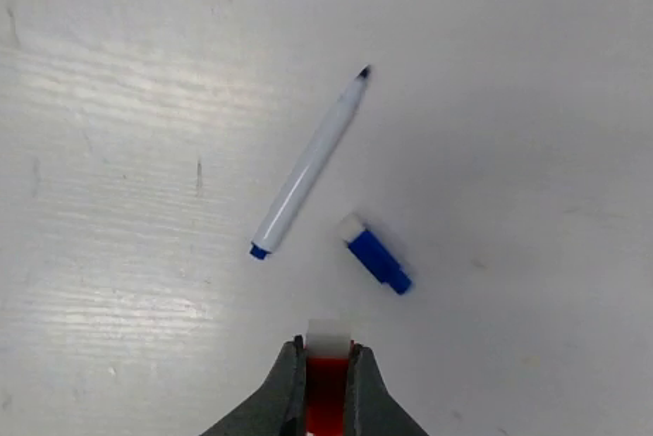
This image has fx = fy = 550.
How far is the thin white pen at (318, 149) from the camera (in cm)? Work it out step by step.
True size: about 9.0 cm
Edges: (257, 255), (368, 65)
Size in pixels = sqrt((368 - 257)^2 + (255 - 65)^2) = 220 px
Distance = focal length * true size / size in pixels = 550 * 9.0 / 220 = 22.5 cm
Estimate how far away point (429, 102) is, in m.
0.230
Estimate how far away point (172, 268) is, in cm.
23.7
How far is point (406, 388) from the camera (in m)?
0.265
